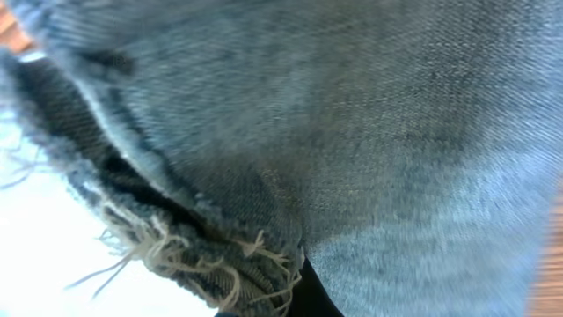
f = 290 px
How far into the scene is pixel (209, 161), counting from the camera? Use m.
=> 0.114
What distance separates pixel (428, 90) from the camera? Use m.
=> 0.102
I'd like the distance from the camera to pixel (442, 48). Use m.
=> 0.096
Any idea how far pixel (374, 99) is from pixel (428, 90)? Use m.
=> 0.019
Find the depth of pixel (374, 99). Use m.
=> 0.105
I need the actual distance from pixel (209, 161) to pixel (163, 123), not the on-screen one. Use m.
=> 0.023
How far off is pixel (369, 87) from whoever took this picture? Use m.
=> 0.103
